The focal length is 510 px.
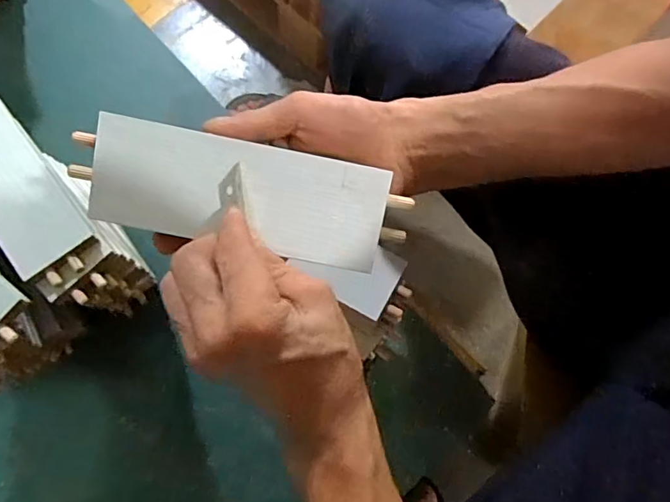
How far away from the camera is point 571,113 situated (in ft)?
1.031

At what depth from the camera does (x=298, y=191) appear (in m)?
0.312

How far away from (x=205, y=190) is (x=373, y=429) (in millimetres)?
169

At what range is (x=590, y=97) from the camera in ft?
1.026

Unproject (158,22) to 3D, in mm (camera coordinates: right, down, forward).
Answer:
(-314, -406, 917)

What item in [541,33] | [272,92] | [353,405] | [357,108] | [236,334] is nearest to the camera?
[236,334]

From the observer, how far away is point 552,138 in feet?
1.049

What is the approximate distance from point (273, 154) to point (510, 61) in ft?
0.616

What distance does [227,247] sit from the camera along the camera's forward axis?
264mm

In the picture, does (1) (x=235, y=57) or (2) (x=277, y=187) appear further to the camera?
(1) (x=235, y=57)

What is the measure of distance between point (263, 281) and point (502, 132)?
0.178 meters

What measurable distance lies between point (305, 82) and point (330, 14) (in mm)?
501

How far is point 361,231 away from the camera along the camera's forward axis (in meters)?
0.315

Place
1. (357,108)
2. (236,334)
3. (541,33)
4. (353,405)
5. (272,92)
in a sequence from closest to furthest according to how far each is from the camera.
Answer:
1. (236,334)
2. (353,405)
3. (357,108)
4. (541,33)
5. (272,92)

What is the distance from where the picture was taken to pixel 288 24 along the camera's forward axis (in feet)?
2.801

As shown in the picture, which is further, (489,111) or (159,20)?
(159,20)

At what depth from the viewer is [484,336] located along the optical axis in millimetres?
767

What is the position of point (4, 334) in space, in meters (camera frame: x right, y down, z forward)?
(-0.246, 0.062, 0.386)

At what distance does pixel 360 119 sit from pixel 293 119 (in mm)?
40

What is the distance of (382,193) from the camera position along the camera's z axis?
1.024ft

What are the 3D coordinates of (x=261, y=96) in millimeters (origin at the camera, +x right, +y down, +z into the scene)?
(-123, -260, 868)

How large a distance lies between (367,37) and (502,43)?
97 mm

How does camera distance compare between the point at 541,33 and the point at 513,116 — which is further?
the point at 541,33
